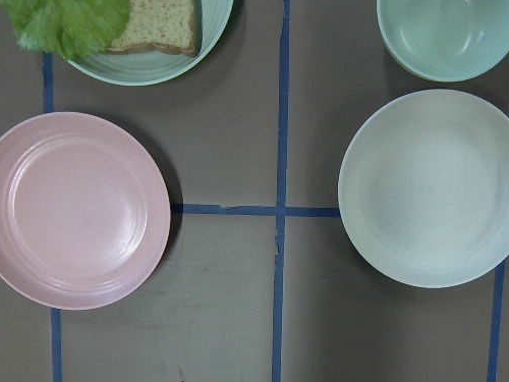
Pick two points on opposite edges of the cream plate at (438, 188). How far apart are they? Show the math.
Physical size: about 20.0 cm
Opposite edges: (436, 90), (436, 287)
Size in pixels = 287 - 90 = 197 px
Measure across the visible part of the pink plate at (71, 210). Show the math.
Physical size: about 20.2 cm
Opposite edges: (72, 112), (72, 310)
Size in pixels = 310 - 112 = 198 px
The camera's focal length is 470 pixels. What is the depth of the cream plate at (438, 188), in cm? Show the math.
Depth = focal length * physical size / size in pixels = 470 * 20.0 / 197 = 47.7 cm
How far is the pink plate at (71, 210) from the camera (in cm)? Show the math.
Depth = focal length * physical size / size in pixels = 470 * 20.2 / 198 = 47.9 cm
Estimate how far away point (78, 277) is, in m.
0.51
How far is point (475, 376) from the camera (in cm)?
53.0
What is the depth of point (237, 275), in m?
0.51
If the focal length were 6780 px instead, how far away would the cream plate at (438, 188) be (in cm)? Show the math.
Depth = focal length * physical size / size in pixels = 6780 * 20.0 / 197 = 688.3 cm
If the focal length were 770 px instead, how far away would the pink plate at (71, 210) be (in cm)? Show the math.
Depth = focal length * physical size / size in pixels = 770 * 20.2 / 198 = 78.6 cm
